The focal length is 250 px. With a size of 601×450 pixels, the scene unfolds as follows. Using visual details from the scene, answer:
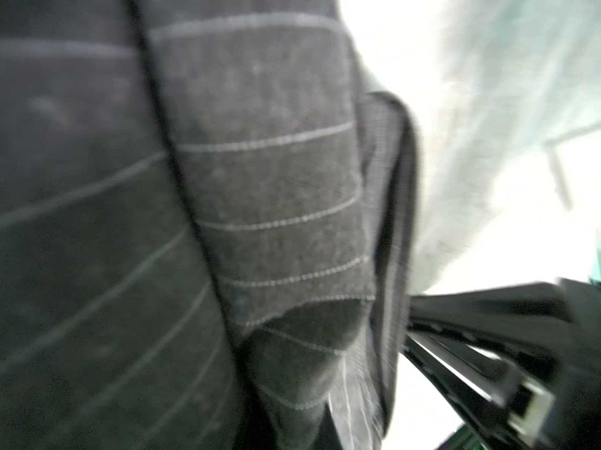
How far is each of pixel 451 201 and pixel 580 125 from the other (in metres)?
0.167

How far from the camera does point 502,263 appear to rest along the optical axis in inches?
9.30

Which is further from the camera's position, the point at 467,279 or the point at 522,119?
the point at 467,279

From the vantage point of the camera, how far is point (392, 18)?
114mm

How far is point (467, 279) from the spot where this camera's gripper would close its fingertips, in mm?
187

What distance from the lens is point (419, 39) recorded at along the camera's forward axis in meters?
0.125

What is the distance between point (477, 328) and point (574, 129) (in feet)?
0.744

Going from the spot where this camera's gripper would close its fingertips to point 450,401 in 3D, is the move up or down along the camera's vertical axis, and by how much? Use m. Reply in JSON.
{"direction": "down", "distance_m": 0.032}

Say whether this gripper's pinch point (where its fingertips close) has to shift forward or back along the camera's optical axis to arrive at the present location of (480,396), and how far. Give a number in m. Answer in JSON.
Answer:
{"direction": "forward", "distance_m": 0.036}

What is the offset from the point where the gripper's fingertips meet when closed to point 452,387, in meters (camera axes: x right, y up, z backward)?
(0.083, -0.025, -0.039)

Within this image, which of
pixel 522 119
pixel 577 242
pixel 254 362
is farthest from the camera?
pixel 577 242

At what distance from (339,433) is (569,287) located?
0.139 metres

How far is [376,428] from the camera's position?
0.480 feet

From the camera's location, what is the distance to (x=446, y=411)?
0.887ft

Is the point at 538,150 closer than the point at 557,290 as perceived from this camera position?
No

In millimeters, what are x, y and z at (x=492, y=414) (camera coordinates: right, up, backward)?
(89, -83, -120)

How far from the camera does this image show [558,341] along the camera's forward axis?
10.2cm

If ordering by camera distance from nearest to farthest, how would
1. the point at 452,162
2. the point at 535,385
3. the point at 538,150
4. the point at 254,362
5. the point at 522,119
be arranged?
the point at 254,362 → the point at 535,385 → the point at 452,162 → the point at 522,119 → the point at 538,150

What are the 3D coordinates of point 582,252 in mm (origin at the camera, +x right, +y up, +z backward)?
(355, -33, -336)

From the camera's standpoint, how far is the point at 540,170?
222 millimetres

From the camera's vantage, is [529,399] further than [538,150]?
No

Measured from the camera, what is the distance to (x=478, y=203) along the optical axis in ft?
0.623

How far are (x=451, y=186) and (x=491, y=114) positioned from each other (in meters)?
0.049

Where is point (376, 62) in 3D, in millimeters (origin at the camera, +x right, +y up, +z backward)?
(34, 68, -116)

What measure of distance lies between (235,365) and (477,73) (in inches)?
7.34

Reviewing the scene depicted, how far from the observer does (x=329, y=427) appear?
0.081 metres

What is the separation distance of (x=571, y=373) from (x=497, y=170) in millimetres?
136
